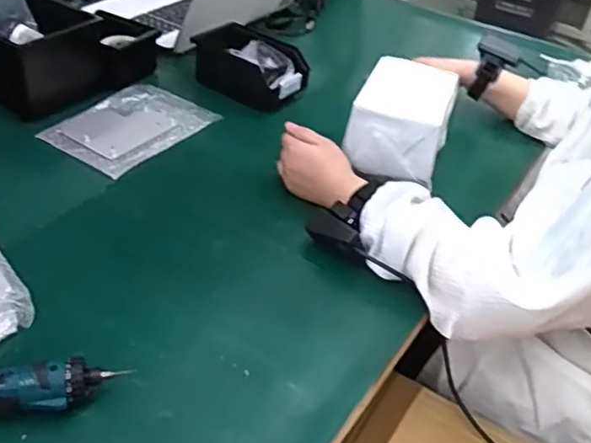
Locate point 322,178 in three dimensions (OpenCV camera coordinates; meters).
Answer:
(0.030, -0.053, 0.722)

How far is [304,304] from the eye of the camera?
64.0 centimetres

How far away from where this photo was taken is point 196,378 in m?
0.553

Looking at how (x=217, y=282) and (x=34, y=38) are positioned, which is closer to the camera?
(x=217, y=282)

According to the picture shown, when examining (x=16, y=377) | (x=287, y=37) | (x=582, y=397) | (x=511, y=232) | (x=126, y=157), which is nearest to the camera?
(x=16, y=377)

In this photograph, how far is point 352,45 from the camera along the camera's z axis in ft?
4.127

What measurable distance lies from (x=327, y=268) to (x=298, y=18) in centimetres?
69.0

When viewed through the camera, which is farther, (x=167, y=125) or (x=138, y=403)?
(x=167, y=125)

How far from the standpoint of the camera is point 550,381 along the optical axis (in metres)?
0.699

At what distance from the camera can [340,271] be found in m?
0.681

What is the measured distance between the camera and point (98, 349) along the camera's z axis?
1.822 ft

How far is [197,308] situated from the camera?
614 millimetres

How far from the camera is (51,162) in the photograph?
2.521 ft

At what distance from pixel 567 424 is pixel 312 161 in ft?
1.338

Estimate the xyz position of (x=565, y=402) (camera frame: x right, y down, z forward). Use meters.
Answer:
(0.293, 0.198, 0.691)

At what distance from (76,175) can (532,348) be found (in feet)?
1.916

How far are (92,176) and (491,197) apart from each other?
552 mm

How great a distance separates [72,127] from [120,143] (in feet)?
0.271

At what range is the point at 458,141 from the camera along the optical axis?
942 millimetres

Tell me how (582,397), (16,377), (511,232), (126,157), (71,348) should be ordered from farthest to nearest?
(126,157) > (582,397) > (511,232) > (71,348) > (16,377)

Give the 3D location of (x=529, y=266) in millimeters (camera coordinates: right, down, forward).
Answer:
(215, 41, 576)

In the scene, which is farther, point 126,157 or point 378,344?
point 126,157

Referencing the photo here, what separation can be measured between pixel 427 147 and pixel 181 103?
0.406 m
